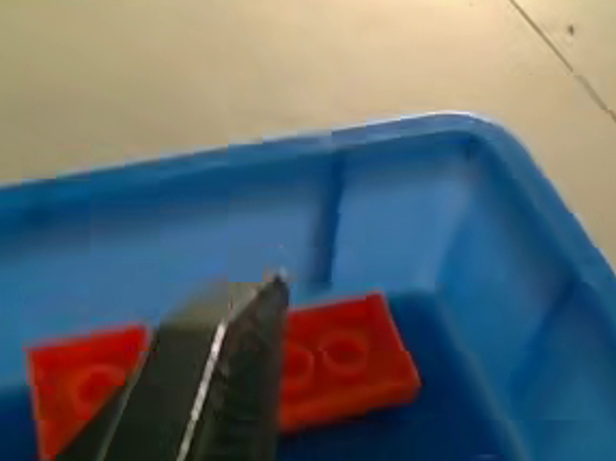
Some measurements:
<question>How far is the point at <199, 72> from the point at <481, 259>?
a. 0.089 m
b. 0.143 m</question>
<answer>b</answer>
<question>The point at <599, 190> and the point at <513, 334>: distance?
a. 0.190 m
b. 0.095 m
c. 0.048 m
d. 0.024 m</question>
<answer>b</answer>
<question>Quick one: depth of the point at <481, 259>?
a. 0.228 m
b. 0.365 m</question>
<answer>a</answer>
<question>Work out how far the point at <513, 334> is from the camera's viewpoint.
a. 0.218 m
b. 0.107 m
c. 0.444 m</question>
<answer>a</answer>
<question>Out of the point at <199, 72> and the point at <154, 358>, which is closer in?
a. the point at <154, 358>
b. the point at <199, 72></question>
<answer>a</answer>
